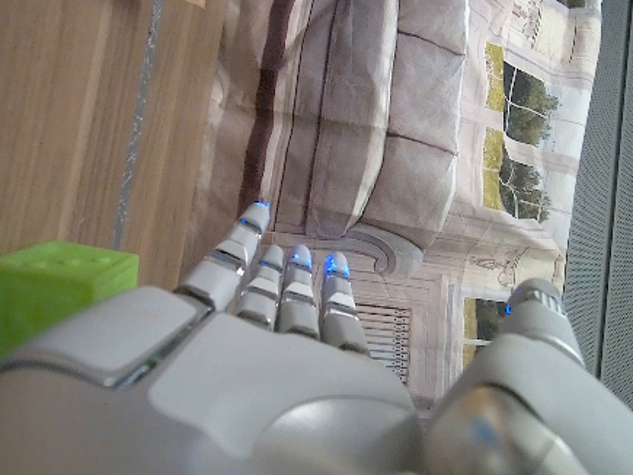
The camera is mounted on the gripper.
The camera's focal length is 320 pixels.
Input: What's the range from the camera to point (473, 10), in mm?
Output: roughly 638mm
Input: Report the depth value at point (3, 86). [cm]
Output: roughly 17.2cm
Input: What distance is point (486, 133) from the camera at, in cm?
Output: roughly 61.5cm
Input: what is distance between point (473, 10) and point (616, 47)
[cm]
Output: roughly 123.8cm
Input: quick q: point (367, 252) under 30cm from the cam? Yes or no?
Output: no
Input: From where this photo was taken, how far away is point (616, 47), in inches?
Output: roughly 52.8in
